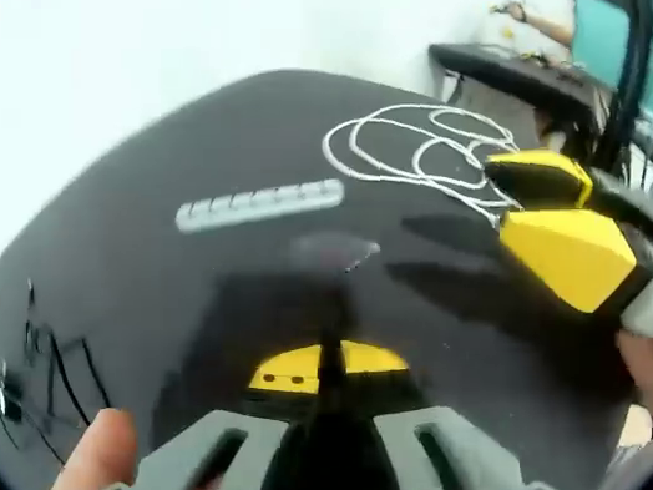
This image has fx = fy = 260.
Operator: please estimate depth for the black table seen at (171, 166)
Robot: 25.3 cm.
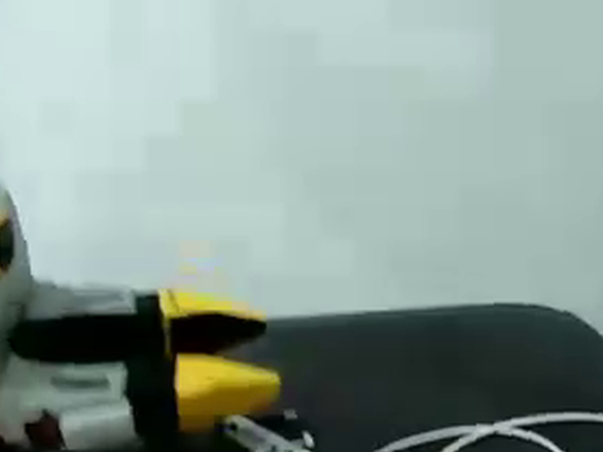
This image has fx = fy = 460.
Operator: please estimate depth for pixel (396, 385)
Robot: 38.5 cm.
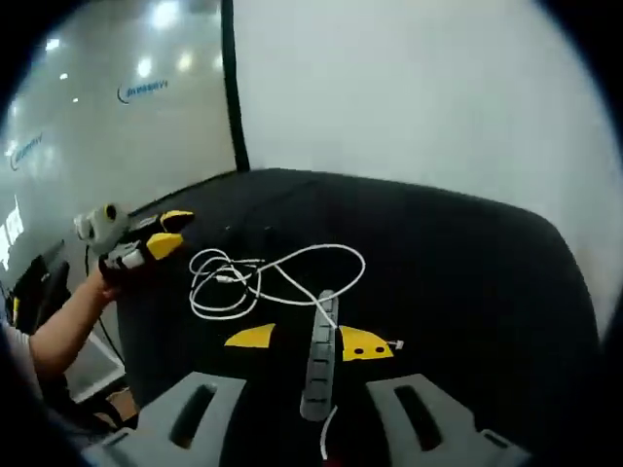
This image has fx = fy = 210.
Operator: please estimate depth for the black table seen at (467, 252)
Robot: 23.2 cm.
